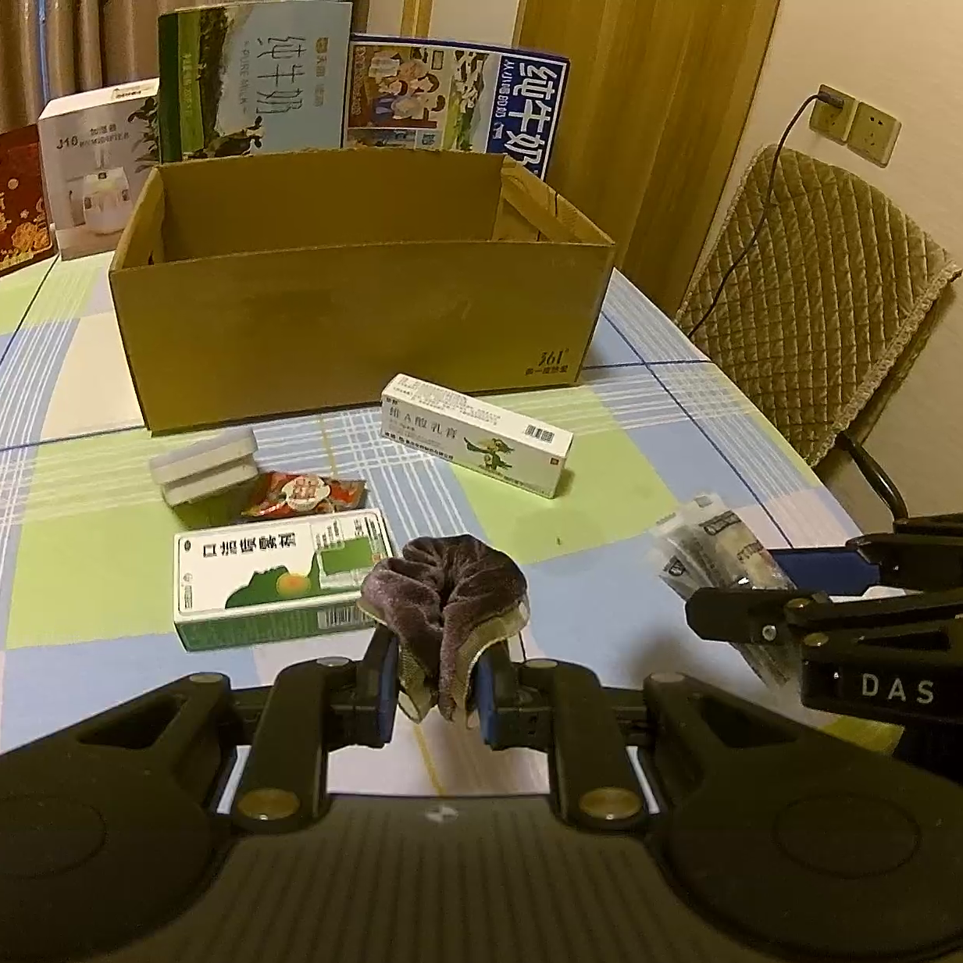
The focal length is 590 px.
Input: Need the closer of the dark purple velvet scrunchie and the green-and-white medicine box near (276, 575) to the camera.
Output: The dark purple velvet scrunchie.
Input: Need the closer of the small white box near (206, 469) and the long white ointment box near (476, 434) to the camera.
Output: The small white box.
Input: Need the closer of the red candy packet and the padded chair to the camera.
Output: The red candy packet.
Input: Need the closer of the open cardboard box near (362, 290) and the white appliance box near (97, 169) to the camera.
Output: The open cardboard box.
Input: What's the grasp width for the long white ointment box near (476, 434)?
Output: 4.4cm.
